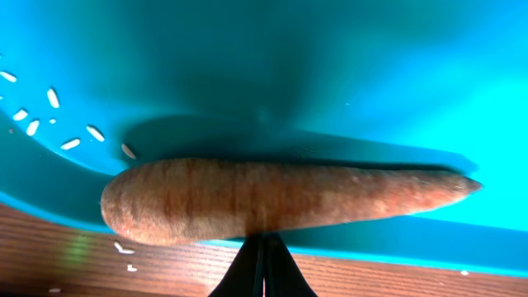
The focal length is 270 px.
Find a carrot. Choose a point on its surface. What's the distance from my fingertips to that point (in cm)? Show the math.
Where the fingertips would meet: pixel (262, 244), depth ≈ 9.5 cm
Carrot: pixel (182, 200), depth ≈ 7.6 cm
Forward = object depth - fingertip depth = 7.6 - 9.5 = -1.9 cm
Right of the fingertips ≈ -2.2 cm
Down from the fingertips ≈ -1.9 cm
Total distance = √(forward² + right² + down²) = √((-1.9)² + (-2.2)² + (-1.9)²) = 3.5 cm
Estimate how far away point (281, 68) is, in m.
0.07
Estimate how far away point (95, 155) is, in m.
0.09
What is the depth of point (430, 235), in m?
0.11
